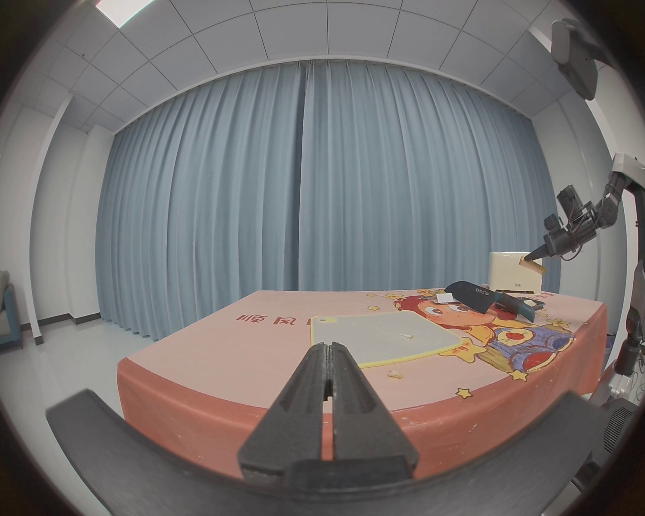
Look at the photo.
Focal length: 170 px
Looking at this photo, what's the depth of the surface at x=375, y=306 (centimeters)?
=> about 47.8 centimeters
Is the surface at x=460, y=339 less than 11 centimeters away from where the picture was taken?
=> no
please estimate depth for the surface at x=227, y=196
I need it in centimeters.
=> about 125.7 centimeters
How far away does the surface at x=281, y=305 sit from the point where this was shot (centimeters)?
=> about 50.3 centimeters
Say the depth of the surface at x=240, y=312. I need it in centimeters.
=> about 42.3 centimeters
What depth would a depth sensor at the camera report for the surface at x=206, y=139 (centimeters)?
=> about 121.5 centimeters
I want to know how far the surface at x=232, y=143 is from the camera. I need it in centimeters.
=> about 123.7 centimeters
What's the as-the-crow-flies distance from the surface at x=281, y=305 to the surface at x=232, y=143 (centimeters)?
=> about 148.8 centimeters
